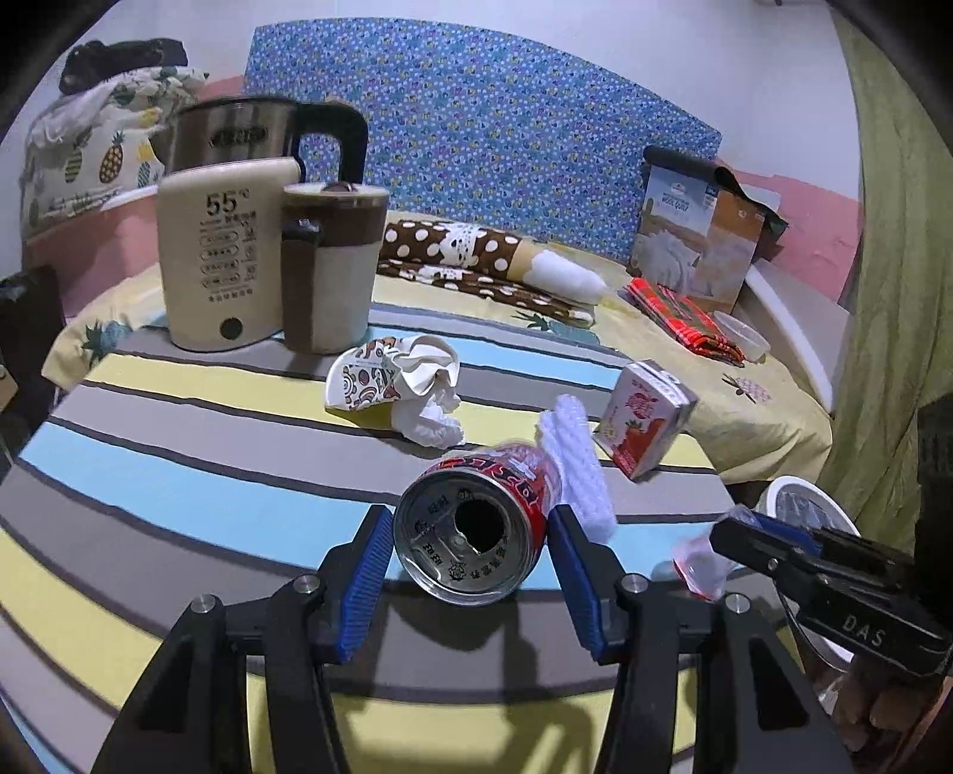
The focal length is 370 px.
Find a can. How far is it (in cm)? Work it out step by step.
Pixel: (471, 522)
Endpoints: (403, 494), (543, 542)
Size in the image = √((543 − 403)² + (542 − 494)²) = 148 px
Physical size ≈ 4.6 cm
Depth = focal length × physical size / size in the image = 370 × 4.6 / 148 = 11.5 cm
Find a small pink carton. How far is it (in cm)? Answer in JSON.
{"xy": [650, 404], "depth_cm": 22.2}
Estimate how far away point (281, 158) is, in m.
0.215
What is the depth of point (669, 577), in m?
0.184
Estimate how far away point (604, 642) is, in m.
0.061
